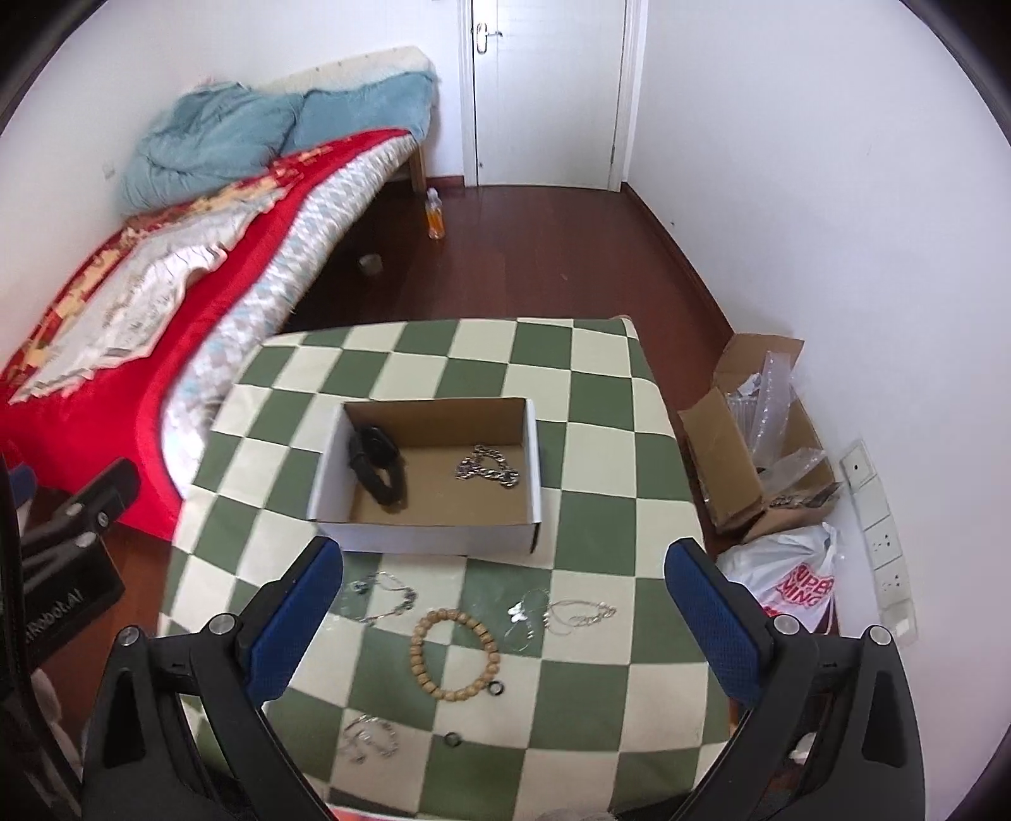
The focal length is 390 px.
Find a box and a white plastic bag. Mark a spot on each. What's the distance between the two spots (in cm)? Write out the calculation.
Box: at (447, 514), depth ~ 35.7 cm
White plastic bag: at (788, 571), depth ~ 55.7 cm
Gap in the image plane ~ 62.4 cm
Depth gap = 55.7 - 35.7 = 20.0 cm
Distance = sqrt(gap in the image plane**2 + depth gap**2) = sqrt(62.4**2 + 20.0**2) = 65.5 cm
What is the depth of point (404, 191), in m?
1.987
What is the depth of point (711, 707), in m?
0.240
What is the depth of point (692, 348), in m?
1.168
